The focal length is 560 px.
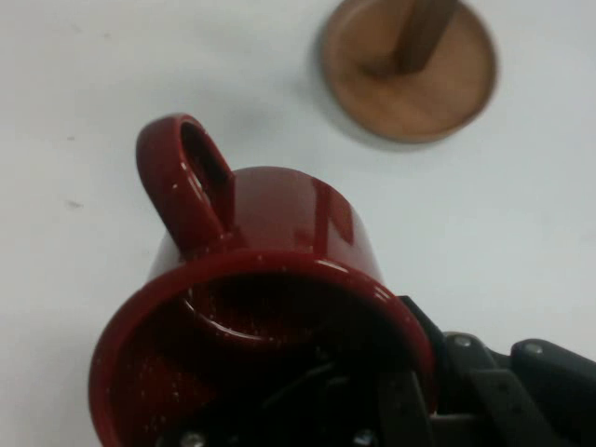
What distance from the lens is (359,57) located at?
0.480 m

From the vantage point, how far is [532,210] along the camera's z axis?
0.464m

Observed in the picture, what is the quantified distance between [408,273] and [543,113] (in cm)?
19.1

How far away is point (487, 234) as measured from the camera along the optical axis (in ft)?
1.493

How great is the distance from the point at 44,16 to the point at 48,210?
16.9 cm

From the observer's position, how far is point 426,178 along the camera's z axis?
18.27 inches

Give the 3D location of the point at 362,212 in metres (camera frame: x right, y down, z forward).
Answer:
(0.051, -0.008, 0.451)

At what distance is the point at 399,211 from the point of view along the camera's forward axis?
0.454 metres

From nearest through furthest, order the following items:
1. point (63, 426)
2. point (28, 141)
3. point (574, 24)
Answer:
point (63, 426) < point (28, 141) < point (574, 24)

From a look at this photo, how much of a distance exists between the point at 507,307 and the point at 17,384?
363mm

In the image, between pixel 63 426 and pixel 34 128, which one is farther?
pixel 34 128

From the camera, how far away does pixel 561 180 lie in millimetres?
474

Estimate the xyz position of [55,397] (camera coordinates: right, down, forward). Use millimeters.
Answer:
(-168, 121, 394)

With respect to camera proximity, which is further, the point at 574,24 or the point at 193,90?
the point at 574,24

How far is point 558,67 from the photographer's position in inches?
19.89

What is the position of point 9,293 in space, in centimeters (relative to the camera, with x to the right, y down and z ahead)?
(-20.8, 5.1, 41.0)

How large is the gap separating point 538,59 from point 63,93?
16.00 inches

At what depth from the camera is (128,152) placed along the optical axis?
1.466 ft

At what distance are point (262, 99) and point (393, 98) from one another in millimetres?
110

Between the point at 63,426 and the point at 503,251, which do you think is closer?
the point at 63,426

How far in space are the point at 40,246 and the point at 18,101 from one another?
121 mm

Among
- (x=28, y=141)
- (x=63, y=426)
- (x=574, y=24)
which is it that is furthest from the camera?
(x=574, y=24)

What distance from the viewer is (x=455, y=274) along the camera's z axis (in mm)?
443
